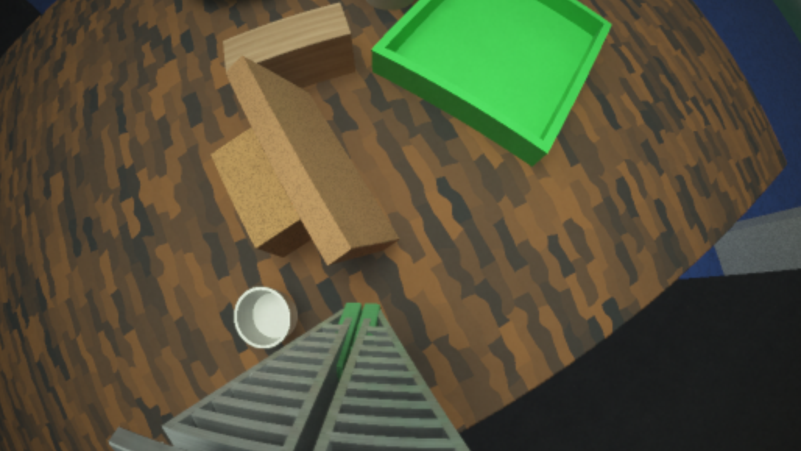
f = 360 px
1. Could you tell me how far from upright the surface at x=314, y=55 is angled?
about 0°
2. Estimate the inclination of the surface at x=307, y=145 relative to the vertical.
about 21°
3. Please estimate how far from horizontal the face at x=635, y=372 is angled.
about 90°
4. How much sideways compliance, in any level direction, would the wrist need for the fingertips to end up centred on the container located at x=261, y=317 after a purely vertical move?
about 70 millimeters
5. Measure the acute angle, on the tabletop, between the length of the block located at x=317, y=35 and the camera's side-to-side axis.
about 18°
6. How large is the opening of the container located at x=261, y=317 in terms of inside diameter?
about 34 millimeters
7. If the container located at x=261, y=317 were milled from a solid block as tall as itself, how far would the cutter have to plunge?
about 24 millimeters
